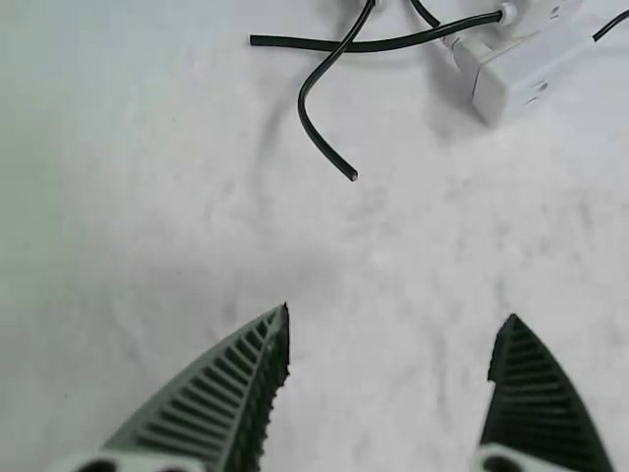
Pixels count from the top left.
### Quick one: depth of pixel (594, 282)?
195 mm

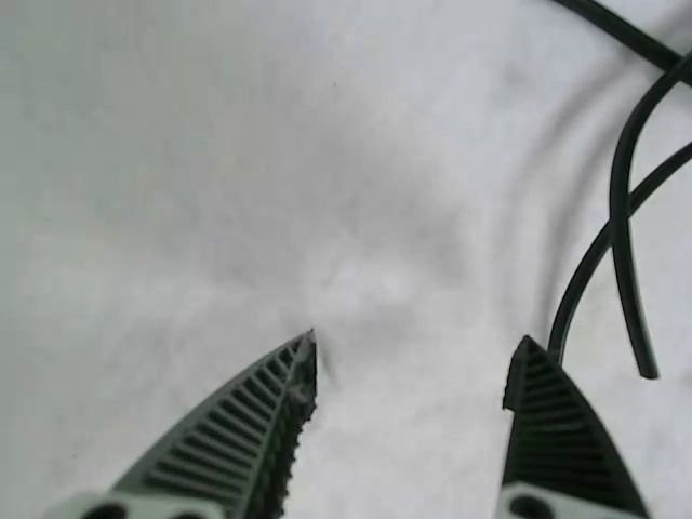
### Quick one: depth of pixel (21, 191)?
120 mm

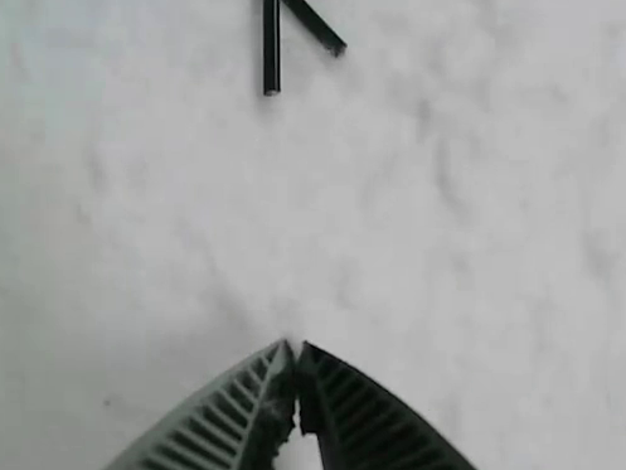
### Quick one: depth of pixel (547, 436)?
144 mm

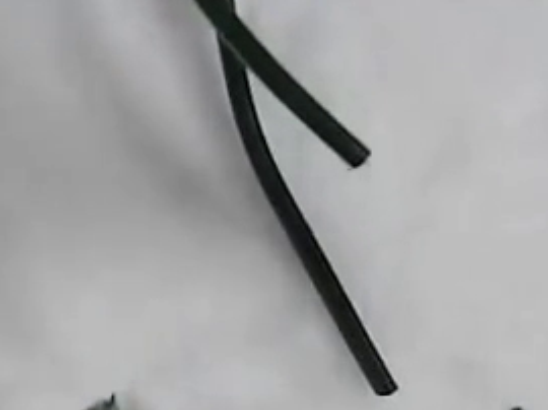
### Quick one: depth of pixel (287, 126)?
147 mm

